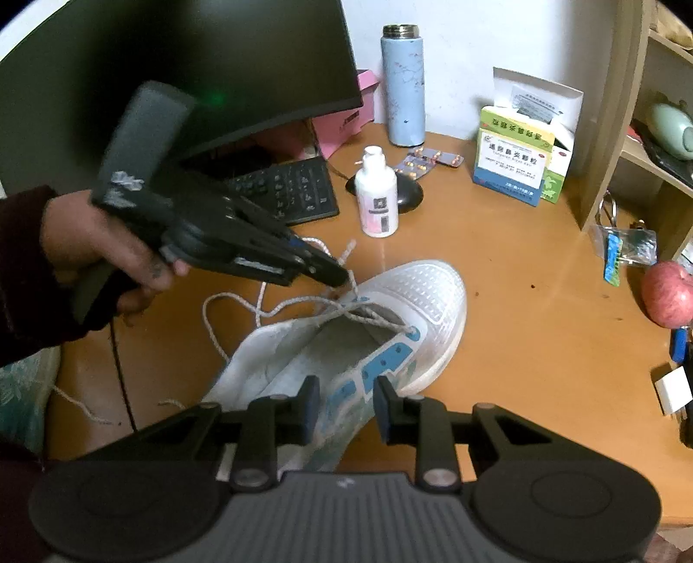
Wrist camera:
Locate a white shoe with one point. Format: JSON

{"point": [415, 298]}

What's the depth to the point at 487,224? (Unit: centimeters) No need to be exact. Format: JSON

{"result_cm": 37}

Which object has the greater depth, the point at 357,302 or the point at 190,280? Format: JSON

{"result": "point at 190,280"}

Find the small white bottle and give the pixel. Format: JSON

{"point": [375, 199]}

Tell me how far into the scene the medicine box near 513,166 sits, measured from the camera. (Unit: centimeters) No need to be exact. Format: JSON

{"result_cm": 36}

